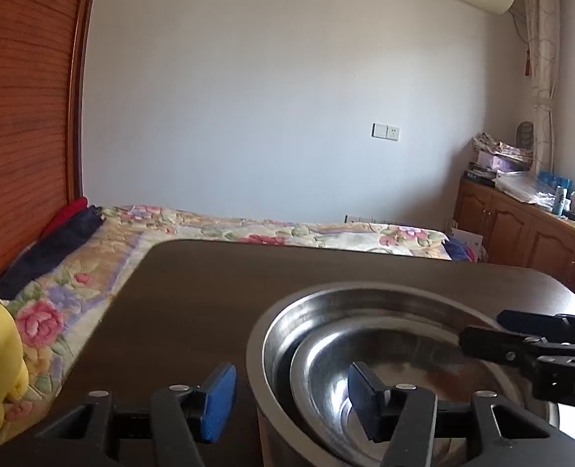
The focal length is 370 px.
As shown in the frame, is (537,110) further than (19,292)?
Yes

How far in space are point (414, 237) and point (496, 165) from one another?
1.032m

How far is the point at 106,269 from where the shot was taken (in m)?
0.906

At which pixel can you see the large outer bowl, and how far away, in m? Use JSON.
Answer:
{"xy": [291, 319], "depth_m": 0.201}

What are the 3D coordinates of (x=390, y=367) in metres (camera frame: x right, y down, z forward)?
(0.065, 0.083, 0.216)

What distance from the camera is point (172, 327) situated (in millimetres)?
328

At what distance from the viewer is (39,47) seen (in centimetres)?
79.7

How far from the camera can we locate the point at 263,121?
215.9 cm

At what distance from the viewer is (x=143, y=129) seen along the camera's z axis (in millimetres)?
2095

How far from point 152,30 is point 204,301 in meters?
2.153

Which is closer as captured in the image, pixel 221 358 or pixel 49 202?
pixel 221 358

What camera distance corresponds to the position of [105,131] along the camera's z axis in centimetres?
206.7

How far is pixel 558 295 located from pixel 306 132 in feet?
6.155

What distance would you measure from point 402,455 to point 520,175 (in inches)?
95.08

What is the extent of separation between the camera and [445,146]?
2288 mm

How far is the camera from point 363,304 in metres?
0.229

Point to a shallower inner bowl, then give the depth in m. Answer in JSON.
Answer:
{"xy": [400, 363], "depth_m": 0.218}

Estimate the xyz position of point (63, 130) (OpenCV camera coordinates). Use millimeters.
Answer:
(-766, -384, 1070)

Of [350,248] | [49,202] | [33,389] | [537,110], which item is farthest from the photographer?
[537,110]

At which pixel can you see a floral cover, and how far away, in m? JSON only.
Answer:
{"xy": [272, 230], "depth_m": 1.464}
